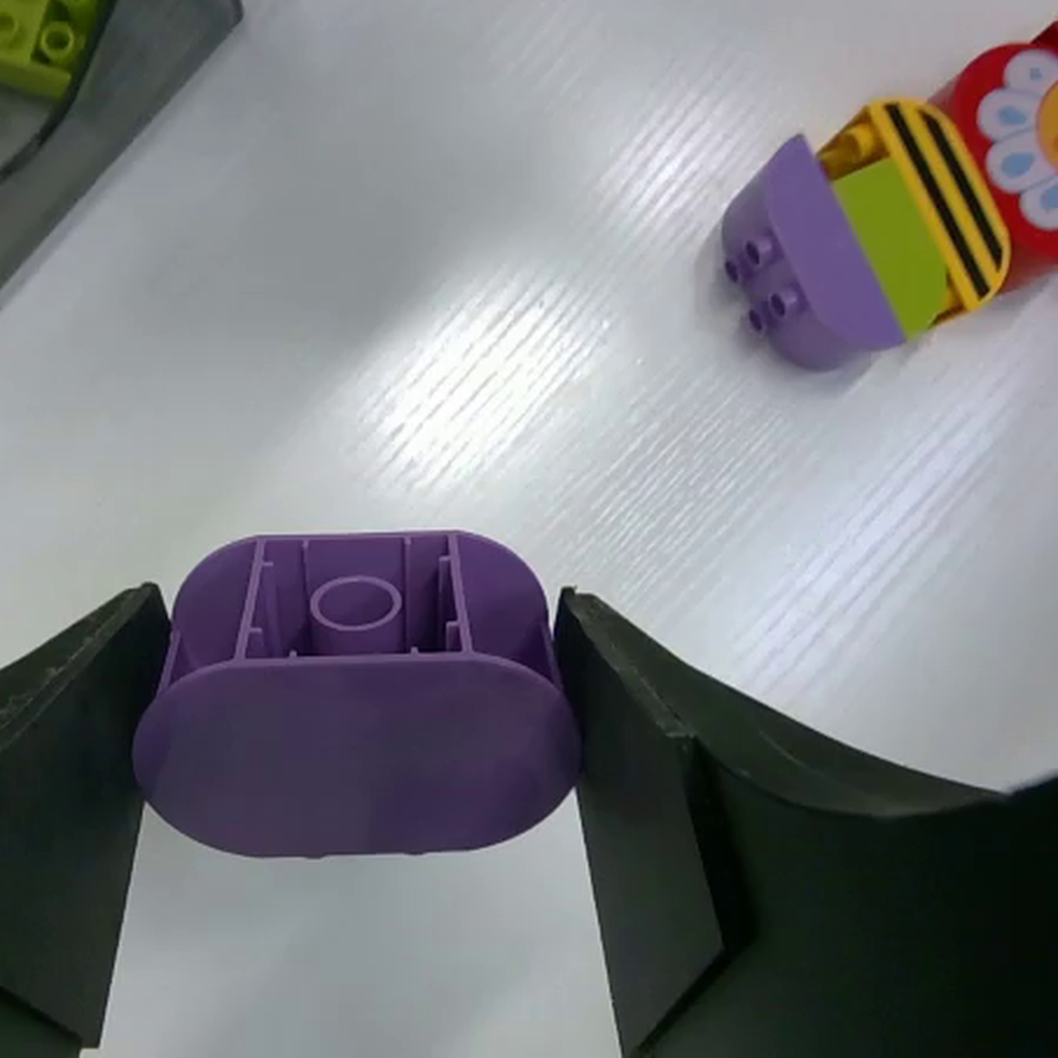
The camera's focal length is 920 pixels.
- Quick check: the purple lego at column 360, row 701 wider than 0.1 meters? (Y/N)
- N
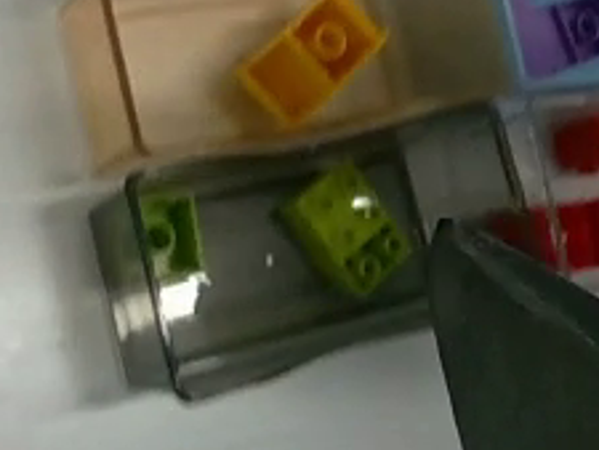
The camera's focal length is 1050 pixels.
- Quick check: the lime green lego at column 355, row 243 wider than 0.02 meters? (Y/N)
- Y
